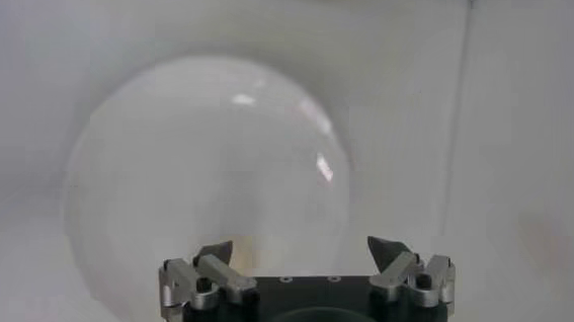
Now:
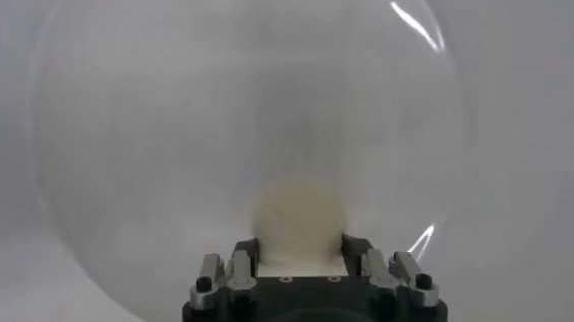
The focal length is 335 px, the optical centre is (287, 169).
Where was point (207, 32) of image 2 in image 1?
[194, 128]
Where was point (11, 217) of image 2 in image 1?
[33, 226]
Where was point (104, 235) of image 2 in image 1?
[96, 249]
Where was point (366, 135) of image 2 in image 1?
[286, 210]
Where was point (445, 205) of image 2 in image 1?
[332, 265]
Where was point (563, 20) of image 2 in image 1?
[427, 156]
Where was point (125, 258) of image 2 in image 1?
[106, 267]
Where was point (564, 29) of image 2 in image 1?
[428, 161]
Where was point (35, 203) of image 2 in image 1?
[52, 219]
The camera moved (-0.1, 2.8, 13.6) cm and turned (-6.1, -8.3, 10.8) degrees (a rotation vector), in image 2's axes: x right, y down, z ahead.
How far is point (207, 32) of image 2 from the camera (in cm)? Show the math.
Same point in image 1: (194, 128)
Lens distortion: small
Without the rotation = (194, 128) rotated by (6.1, 8.3, -10.8) degrees = (234, 107)
Shift in y = 107 - 32 = 75 px
Pixels from centre = 107 - 169 = -62 px
Depth = (focal length × move down - pixels from centre × move ahead) / shift = (335 × 2.8 - (-62) × 13.6) / 75 = (938 - (-843.2)) / 75 = 1781.2 / 75 = 23.7 cm
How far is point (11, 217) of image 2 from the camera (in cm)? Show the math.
Same point in image 1: (33, 226)
Lens distortion: small
Without the rotation = (33, 226) rotated by (6.1, 8.3, -10.8) degrees = (116, 224)
Shift in x = 116 - 11 = 105 px
Pixels from centre = 116 - 287 = -171 px
Depth = (focal length × move right - pixels from centre × move ahead) / shift = (335 × (-0.1) - (-171) × 13.6) / 105 = (-33.5 - (-2325.6)) / 105 = 2292.1 / 105 = 21.8 cm
